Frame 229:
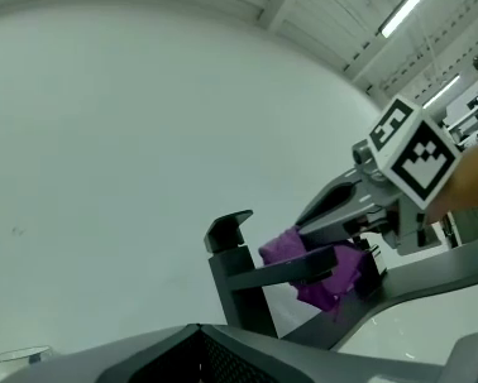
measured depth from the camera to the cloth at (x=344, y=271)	8 inches
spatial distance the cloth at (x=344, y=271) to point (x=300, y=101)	30 inches
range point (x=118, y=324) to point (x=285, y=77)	43 inches
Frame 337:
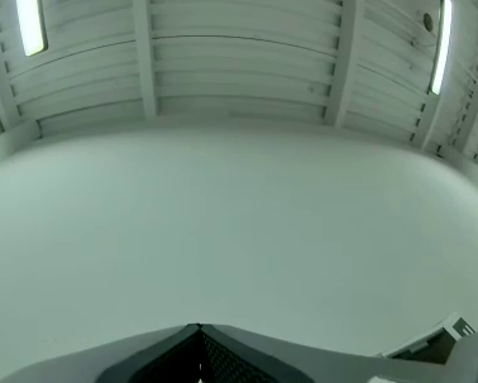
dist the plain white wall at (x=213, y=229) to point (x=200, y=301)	8 inches
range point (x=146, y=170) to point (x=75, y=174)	15 inches
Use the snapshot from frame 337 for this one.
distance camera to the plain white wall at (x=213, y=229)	20 inches
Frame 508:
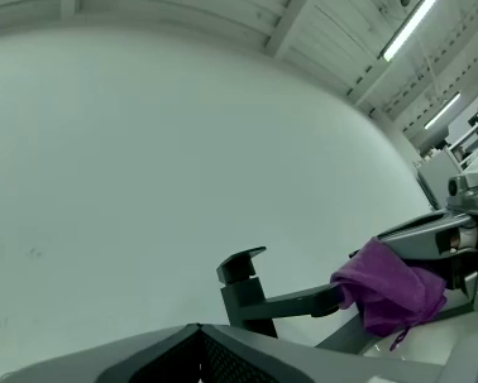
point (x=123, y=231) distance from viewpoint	10 inches
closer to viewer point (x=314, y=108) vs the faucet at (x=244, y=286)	the faucet at (x=244, y=286)
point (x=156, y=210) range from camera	12 inches
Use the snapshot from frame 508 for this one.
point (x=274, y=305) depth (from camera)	6 inches
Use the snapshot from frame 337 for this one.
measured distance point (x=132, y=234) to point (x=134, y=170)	16 inches
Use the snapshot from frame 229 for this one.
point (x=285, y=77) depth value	35 inches
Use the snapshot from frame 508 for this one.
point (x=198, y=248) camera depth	11 inches
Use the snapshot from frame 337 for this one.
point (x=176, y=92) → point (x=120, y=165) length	48 inches
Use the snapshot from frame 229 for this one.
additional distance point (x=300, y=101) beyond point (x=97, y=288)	25 inches
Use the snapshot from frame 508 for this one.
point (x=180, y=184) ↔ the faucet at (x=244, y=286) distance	9 inches
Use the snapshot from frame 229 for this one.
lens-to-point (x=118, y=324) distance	6 inches
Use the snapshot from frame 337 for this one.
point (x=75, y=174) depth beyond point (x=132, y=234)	10 inches
